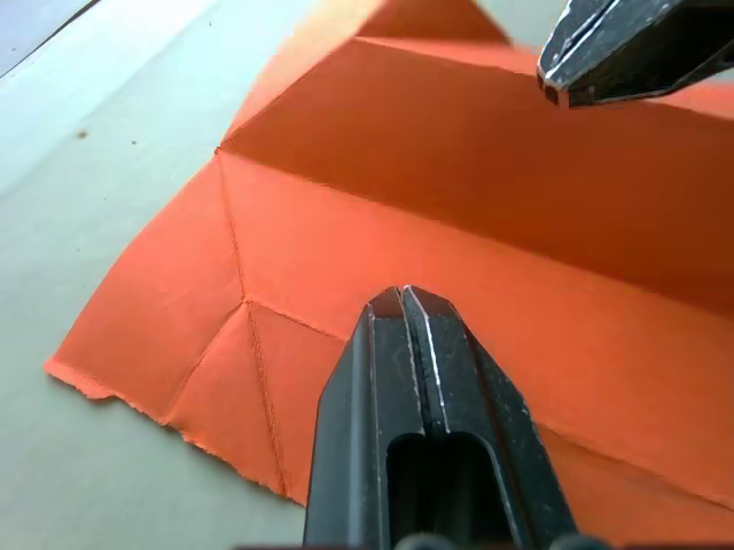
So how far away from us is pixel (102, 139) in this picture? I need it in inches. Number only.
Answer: 5.6
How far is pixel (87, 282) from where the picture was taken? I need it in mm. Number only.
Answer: 110
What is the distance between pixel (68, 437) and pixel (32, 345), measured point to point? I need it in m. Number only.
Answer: 0.025
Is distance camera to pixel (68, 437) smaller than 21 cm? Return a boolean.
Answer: true
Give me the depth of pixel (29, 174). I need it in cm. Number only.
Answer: 13.7
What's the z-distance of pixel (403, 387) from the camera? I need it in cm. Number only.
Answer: 6.3
